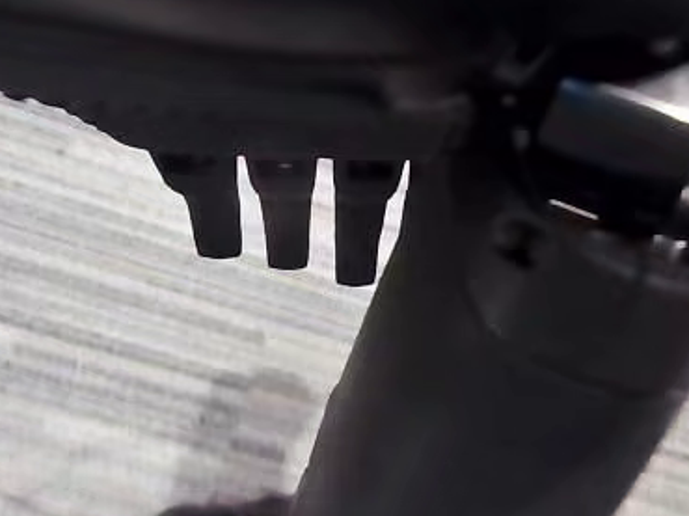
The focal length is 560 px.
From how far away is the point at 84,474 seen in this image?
0.55 meters

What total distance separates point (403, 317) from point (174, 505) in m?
0.57

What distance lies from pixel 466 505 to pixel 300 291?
0.58m

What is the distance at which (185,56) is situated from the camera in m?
0.05

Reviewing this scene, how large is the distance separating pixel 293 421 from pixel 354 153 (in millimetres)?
569

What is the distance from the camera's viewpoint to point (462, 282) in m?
0.06

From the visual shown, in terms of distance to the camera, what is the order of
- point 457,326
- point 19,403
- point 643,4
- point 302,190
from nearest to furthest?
point 643,4
point 457,326
point 302,190
point 19,403

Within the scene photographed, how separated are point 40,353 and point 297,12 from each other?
635 millimetres

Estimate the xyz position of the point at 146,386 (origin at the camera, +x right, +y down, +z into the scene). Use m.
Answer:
(-0.209, 0.137, 0.591)

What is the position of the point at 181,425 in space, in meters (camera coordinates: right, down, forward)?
(-0.170, 0.176, 0.582)

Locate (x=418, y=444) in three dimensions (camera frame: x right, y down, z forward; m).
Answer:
(0.010, 0.025, 0.074)

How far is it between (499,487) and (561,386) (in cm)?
2.0

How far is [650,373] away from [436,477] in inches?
1.24

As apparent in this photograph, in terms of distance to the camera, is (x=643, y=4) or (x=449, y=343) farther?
(x=449, y=343)

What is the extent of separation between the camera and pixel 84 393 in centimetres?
58.0

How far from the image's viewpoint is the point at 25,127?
676mm

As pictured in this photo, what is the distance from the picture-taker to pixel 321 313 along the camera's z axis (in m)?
0.65

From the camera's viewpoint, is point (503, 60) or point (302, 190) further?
point (302, 190)

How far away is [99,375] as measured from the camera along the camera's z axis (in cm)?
58.9

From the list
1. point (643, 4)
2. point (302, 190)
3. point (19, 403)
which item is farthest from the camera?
point (19, 403)

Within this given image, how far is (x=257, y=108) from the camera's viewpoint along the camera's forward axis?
0.192ft

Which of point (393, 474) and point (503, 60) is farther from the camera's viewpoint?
point (393, 474)

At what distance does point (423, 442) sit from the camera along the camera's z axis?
0.240 feet
